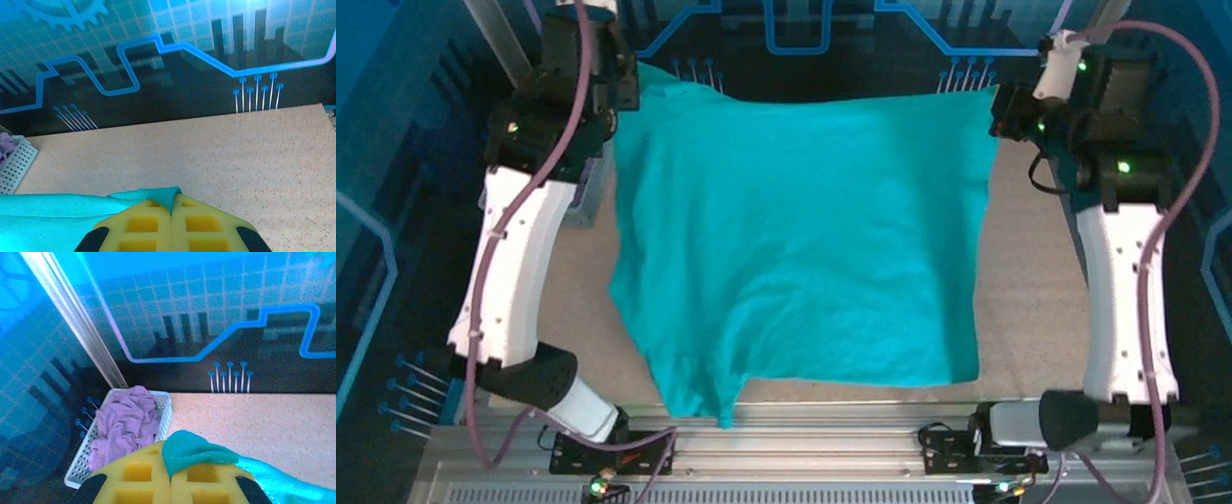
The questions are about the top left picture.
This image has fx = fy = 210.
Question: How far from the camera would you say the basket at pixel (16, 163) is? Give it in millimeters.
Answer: 693 mm.

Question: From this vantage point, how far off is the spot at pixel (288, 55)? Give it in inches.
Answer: 18.2 in.

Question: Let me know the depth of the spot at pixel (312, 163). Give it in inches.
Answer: 18.9 in.

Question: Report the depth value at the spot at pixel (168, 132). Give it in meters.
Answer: 0.659 m.

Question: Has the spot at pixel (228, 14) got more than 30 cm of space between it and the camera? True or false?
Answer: True.

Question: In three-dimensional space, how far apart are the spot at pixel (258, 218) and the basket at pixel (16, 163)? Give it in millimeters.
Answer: 761 mm.

